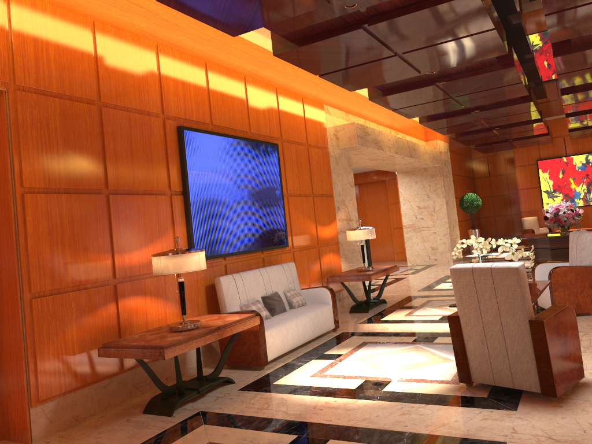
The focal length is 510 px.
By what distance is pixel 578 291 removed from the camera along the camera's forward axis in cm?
596

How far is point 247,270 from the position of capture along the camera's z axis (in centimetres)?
627

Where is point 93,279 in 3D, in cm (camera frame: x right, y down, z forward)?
(-171, 66, 434)

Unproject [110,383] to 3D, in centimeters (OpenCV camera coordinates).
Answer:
(-160, 157, 441)

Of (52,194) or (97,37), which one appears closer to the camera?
(52,194)

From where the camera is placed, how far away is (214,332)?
14.0 ft

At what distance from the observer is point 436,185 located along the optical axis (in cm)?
1453

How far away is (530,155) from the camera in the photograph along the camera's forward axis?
17.6 meters

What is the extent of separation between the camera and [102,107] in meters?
4.63

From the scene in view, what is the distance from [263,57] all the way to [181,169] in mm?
2619

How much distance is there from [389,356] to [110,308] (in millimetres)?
2694

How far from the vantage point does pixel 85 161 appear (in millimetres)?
4408

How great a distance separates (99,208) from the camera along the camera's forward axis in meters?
4.47

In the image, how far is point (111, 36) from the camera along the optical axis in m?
4.83

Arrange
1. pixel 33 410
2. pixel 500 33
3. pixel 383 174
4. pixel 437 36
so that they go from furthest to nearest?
pixel 383 174
pixel 500 33
pixel 437 36
pixel 33 410

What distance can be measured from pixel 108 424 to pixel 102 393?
39 cm

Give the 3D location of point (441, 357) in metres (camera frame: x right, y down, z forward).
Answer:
(1.39, 1.48, 4.87)

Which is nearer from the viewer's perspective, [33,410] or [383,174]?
[33,410]

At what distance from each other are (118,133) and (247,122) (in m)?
2.22

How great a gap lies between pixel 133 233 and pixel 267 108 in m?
3.07

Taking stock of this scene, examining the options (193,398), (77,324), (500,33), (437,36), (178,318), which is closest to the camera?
(77,324)

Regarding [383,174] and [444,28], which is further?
[383,174]

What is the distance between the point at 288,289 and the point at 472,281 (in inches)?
121
